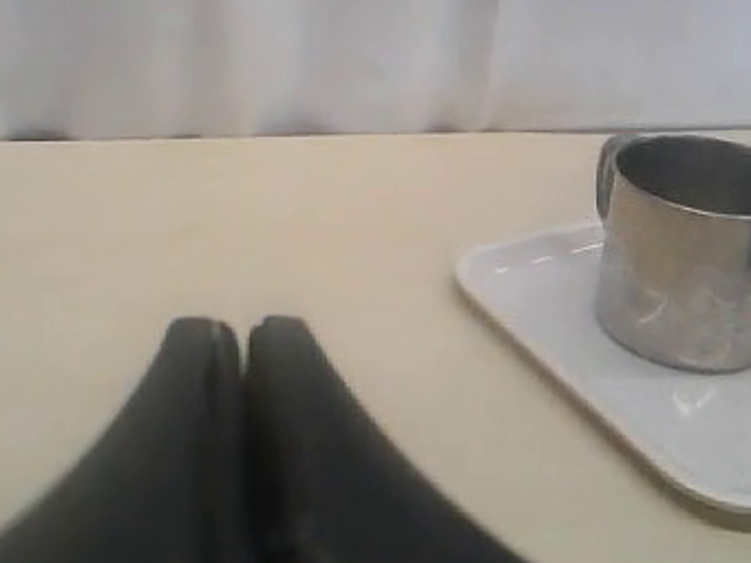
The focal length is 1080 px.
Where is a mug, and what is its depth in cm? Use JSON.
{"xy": [701, 215], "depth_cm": 43.9}
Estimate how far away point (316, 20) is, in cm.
65.5
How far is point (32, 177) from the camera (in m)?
0.646
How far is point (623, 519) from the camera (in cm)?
39.5
